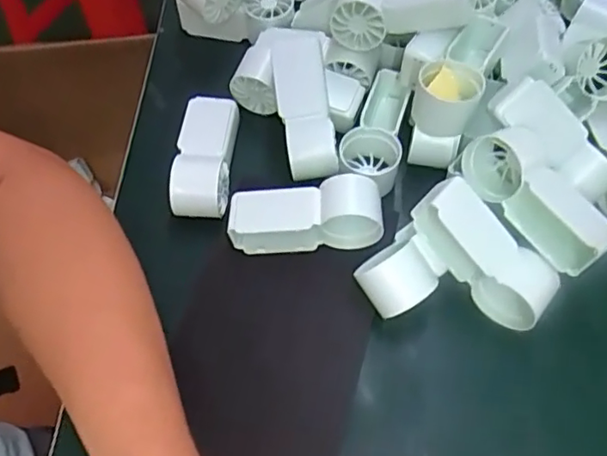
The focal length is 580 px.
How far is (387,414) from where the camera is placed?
32.6 cm

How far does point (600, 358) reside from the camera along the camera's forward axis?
1.088 feet

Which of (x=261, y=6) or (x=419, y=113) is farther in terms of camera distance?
(x=261, y=6)

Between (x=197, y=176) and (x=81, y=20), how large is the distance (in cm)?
79.8

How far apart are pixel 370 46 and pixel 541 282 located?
0.641ft

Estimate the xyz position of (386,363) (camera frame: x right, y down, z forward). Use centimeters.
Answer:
(4.9, 8.0, 34.2)

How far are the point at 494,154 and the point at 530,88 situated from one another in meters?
0.04

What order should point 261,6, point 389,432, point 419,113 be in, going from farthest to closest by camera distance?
point 261,6, point 419,113, point 389,432

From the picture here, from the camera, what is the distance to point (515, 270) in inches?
12.77

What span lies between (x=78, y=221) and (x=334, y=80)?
208 mm

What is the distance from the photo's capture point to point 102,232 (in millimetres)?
328

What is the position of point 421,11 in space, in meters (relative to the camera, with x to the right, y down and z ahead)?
(0.076, -0.139, 0.371)

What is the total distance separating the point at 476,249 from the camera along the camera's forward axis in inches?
12.63

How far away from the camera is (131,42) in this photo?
0.90 metres

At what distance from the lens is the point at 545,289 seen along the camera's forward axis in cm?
32.6

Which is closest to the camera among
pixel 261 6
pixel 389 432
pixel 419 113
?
pixel 389 432

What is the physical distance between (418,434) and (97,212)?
221 millimetres

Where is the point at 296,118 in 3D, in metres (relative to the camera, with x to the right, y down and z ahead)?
(-0.005, -0.073, 0.383)

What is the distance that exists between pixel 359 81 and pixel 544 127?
134 mm

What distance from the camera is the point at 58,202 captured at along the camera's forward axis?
12.92 inches

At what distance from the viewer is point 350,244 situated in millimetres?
368

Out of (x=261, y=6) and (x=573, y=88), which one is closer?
(x=573, y=88)

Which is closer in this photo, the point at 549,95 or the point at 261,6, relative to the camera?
the point at 549,95
